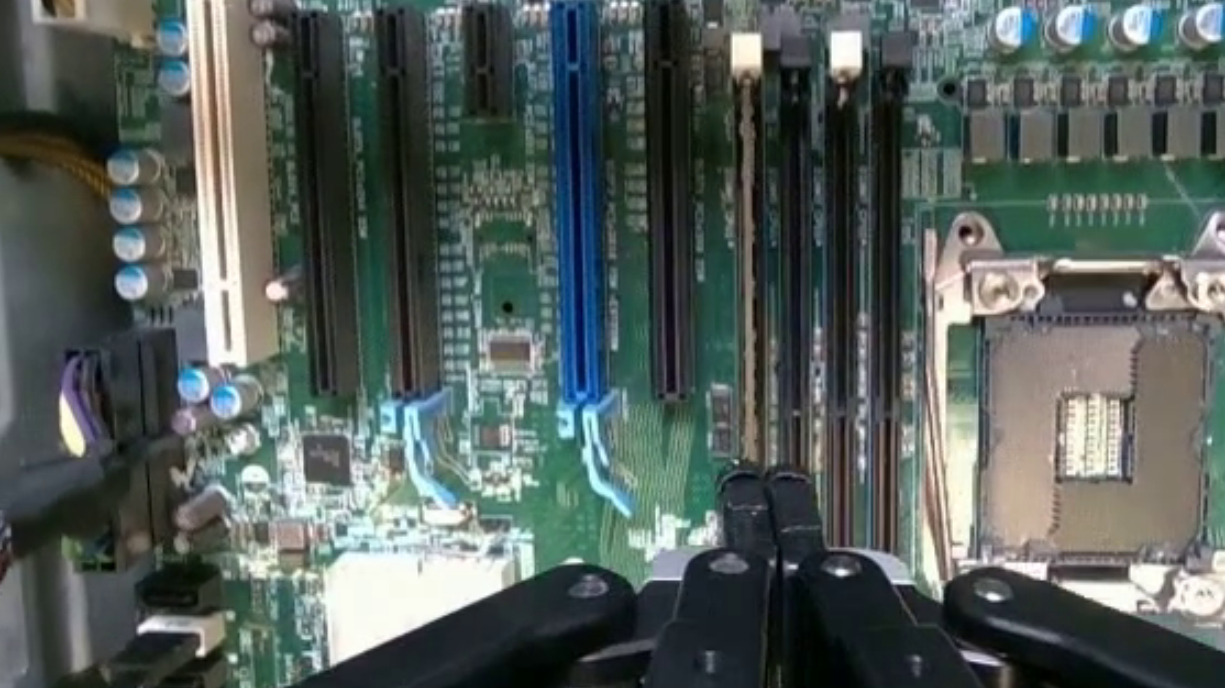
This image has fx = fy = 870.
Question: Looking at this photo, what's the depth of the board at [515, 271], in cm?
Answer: About 20.5 centimetres

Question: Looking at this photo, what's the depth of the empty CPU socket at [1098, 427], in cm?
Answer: About 19.6 centimetres

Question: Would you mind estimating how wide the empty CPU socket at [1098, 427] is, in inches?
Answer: About 1.8 inches

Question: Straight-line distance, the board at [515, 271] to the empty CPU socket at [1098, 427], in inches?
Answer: About 5.5 inches

